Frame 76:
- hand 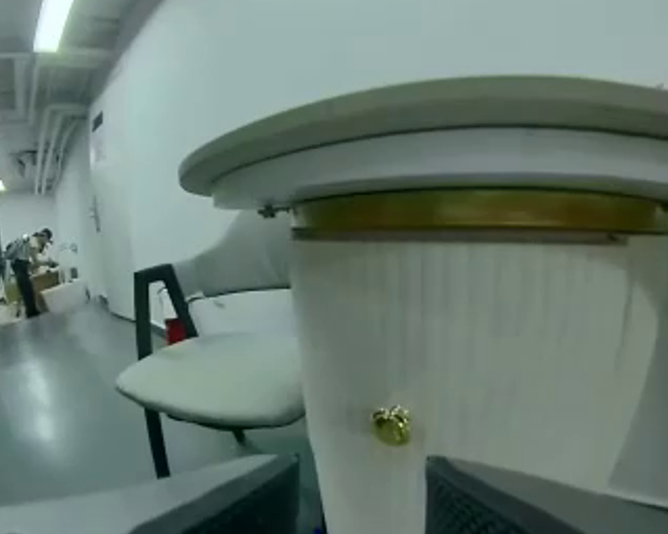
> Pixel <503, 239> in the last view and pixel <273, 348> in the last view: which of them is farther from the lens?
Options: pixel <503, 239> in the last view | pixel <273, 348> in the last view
pixel <273, 348> in the last view
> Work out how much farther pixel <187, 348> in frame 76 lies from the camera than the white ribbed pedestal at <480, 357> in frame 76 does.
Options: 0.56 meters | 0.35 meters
0.56 meters
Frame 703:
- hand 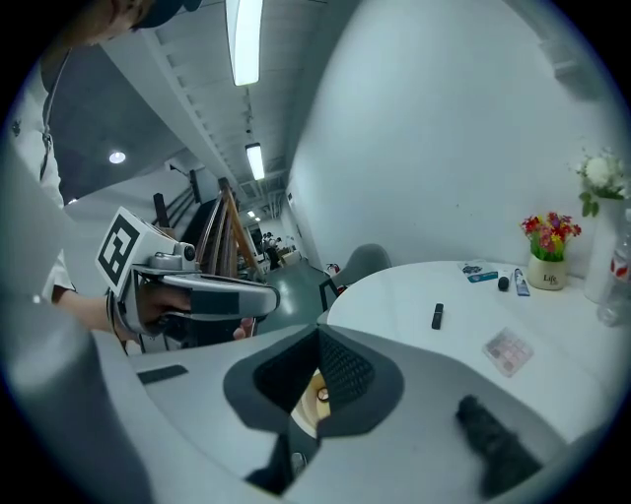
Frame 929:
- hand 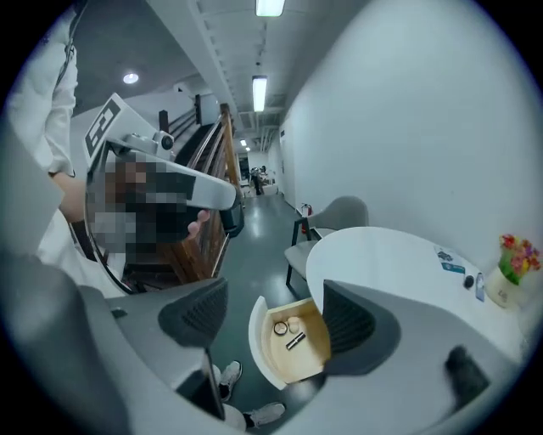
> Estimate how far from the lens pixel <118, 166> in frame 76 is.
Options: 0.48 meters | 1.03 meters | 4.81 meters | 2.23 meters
2.23 meters
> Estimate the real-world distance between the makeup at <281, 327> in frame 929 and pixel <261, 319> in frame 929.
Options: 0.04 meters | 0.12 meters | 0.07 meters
0.12 meters
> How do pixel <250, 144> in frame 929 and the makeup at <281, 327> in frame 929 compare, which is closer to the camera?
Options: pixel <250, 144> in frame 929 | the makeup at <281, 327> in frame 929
the makeup at <281, 327> in frame 929
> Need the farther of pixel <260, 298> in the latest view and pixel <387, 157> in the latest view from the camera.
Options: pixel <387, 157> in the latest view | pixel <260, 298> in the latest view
pixel <387, 157> in the latest view
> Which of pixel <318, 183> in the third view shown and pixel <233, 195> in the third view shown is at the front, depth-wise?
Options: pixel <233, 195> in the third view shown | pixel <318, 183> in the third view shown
pixel <233, 195> in the third view shown
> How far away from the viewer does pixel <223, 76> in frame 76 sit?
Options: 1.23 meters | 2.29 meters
1.23 meters
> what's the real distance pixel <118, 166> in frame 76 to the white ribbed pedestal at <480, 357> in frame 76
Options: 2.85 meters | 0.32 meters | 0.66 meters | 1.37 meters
2.85 meters
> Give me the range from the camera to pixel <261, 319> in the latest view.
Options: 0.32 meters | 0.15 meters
0.32 meters
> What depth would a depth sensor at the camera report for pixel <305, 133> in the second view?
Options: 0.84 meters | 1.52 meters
1.52 meters
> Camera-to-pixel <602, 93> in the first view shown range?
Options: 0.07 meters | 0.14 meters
0.07 meters
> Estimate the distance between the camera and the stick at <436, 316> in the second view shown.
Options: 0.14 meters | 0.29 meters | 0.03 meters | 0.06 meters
0.29 meters
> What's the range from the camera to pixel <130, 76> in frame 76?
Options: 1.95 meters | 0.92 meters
1.95 meters
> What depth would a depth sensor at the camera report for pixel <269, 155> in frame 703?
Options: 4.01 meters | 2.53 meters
2.53 meters
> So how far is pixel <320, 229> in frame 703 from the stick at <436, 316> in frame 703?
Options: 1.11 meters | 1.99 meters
1.99 meters
